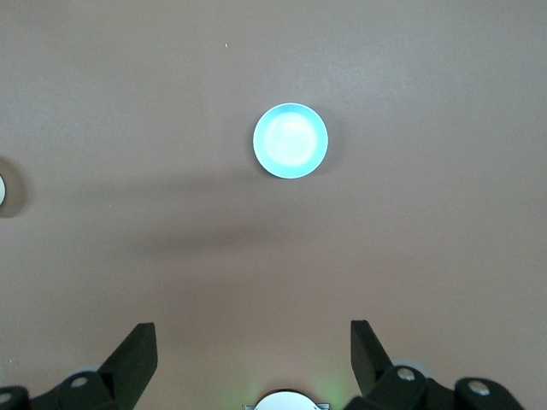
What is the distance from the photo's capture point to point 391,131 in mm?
556

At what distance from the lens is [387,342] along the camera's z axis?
2.145 feet

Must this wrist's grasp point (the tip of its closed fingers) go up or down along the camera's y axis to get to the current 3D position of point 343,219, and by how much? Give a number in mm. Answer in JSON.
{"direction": "up", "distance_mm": 35}

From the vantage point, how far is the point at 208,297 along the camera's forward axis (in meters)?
0.65

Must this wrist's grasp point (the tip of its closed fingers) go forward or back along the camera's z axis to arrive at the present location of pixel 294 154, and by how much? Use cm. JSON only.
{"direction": "forward", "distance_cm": 40.2}

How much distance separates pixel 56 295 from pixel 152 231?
10.01 inches

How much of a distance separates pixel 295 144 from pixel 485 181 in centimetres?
33.6

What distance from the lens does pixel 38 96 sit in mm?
572

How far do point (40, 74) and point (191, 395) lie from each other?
68.8 cm

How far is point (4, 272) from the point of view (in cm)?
66.0

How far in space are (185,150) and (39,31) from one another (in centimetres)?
30.5

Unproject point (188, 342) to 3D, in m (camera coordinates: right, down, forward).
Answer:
(-0.179, 0.279, 0.675)

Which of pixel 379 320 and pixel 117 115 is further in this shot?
pixel 379 320

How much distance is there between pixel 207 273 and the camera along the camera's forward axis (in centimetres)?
63.7

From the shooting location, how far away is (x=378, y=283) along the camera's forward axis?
24.58 inches

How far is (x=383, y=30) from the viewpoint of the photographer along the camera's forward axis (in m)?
0.52

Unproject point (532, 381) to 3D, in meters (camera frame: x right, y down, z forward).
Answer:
(0.516, 0.352, 0.660)

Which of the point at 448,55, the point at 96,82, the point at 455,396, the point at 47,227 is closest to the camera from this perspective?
the point at 455,396

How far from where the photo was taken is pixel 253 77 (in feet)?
1.79

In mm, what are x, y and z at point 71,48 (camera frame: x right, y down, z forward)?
(-343, -266, 550)

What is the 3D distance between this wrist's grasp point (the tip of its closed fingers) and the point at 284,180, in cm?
43.7

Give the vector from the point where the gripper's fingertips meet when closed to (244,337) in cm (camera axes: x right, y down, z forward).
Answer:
(-5.3, 20.6, 50.2)

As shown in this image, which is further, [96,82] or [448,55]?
[96,82]

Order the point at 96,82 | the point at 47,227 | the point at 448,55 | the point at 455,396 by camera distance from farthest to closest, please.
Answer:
the point at 47,227 → the point at 96,82 → the point at 448,55 → the point at 455,396

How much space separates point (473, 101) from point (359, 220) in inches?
10.62

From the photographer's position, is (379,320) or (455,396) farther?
(379,320)

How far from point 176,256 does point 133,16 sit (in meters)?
0.42
